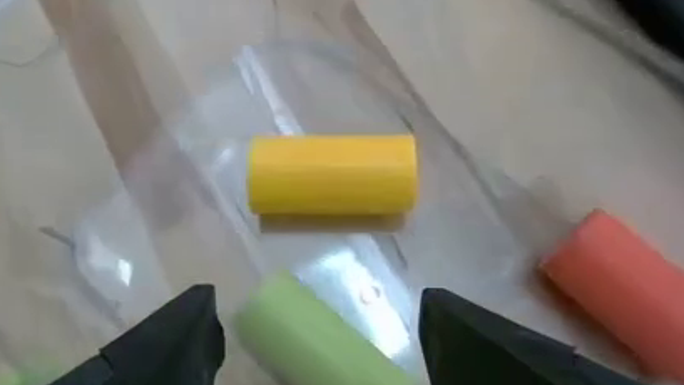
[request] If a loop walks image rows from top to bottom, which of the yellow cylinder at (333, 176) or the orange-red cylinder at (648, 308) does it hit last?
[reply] the orange-red cylinder
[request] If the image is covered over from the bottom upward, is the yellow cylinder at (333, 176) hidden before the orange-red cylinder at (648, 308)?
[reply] no
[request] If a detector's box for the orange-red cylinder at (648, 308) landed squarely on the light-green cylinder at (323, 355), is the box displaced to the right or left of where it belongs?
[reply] left
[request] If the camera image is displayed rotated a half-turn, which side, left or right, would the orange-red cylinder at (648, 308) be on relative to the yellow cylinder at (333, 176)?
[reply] left
